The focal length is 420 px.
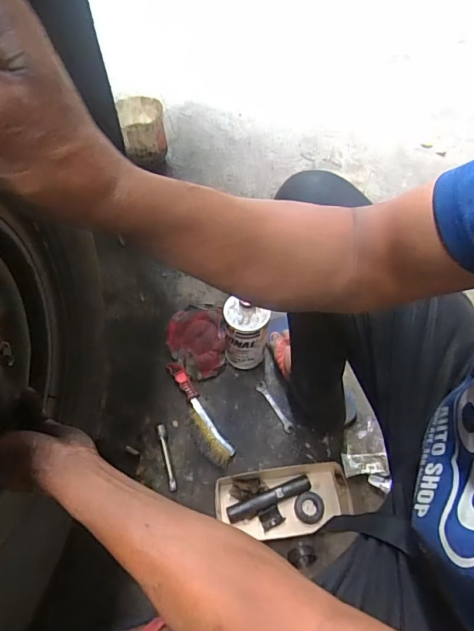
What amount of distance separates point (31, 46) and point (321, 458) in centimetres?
78.7

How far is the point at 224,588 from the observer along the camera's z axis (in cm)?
28.6

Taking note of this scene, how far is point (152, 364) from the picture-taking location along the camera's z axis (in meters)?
0.883

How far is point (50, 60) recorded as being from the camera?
0.188 meters

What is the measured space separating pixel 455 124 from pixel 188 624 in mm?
1526

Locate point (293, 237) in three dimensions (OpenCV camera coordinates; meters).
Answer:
(0.042, -0.058, 0.311)

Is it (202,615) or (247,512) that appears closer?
(202,615)

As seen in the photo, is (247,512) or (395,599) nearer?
(395,599)

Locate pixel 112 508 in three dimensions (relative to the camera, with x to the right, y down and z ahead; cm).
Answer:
(-10.0, 15.4, 33.4)

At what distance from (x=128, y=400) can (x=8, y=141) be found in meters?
0.736

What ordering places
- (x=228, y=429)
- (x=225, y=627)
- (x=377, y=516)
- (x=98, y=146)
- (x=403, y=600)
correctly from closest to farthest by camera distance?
(x=98, y=146) < (x=225, y=627) < (x=403, y=600) < (x=377, y=516) < (x=228, y=429)

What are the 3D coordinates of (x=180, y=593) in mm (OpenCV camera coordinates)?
(-40, 194, 291)

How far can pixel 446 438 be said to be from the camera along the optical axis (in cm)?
38.3

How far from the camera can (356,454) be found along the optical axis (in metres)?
0.796

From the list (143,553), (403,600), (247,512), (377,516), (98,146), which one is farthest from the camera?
(247,512)

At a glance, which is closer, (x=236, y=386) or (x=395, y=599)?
(x=395, y=599)

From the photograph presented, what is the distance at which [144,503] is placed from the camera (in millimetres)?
343

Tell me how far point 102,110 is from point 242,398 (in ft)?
1.909

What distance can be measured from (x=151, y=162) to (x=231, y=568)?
3.695 feet

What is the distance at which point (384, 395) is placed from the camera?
0.509 m

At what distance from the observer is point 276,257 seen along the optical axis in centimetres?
30.4

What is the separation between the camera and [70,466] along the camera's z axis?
357 millimetres

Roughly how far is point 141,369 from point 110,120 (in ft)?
1.555
